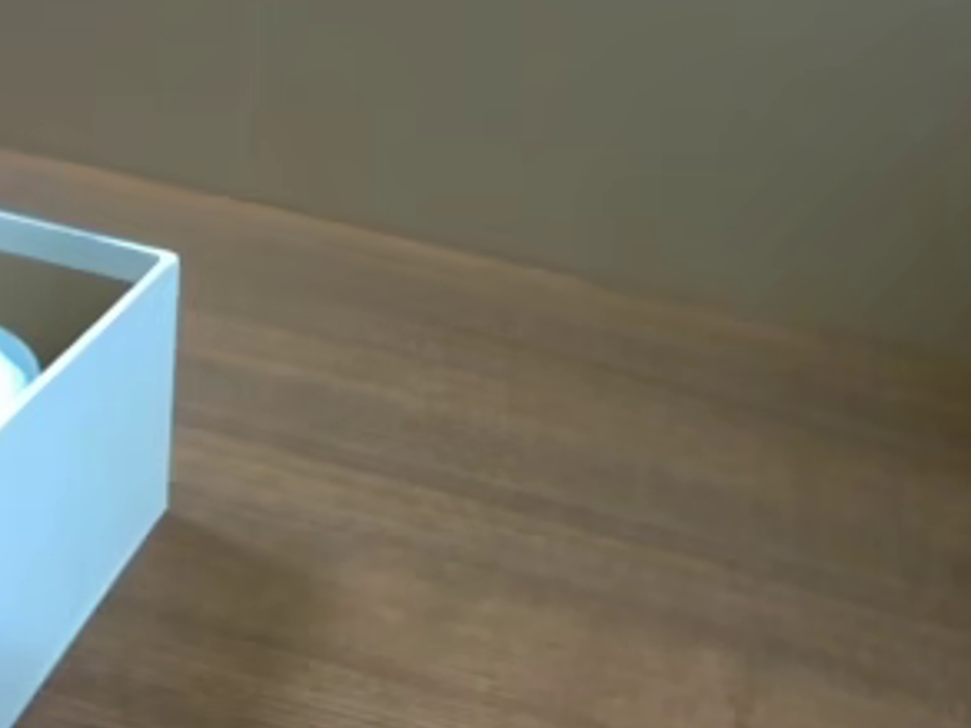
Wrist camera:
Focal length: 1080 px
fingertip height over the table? I'd estimate 7.4 in.
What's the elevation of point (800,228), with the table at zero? Its height is 2.2 in.
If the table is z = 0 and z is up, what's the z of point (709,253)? It's 1.2 in up.
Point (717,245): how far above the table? It's 1.4 in up.
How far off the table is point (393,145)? It's 2.1 in up.
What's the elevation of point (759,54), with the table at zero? Its height is 5.8 in.
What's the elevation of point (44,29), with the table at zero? Its height is 3.1 in.
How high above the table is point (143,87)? Its height is 2.2 in.
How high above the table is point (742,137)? Its height is 4.0 in.
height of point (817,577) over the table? It's 0.0 in up.
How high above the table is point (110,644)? It's 0.0 in up.
